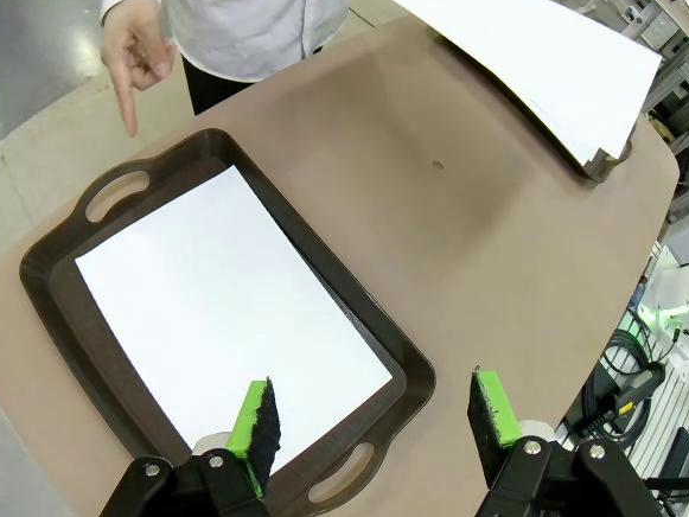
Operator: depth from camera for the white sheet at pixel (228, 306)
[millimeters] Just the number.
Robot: 426
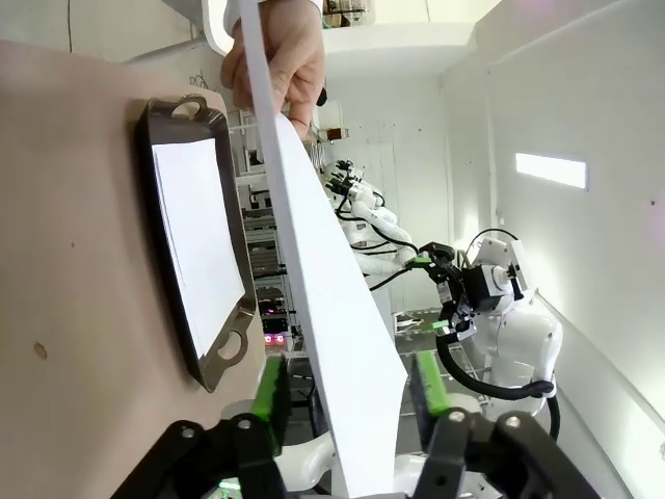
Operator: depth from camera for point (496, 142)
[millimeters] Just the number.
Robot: 3299
